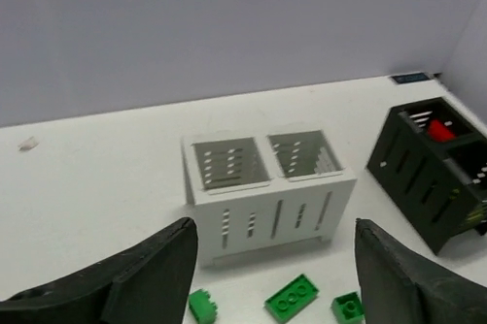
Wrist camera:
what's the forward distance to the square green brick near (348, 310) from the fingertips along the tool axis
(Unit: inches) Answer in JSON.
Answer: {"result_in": 3.5}
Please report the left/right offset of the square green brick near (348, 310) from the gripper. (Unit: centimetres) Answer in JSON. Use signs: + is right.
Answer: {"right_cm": 7.6}
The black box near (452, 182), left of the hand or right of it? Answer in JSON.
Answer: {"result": "right"}
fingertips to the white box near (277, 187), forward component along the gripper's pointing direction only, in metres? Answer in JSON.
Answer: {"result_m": 0.182}
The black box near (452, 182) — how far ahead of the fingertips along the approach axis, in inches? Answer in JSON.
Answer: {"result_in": 9.1}
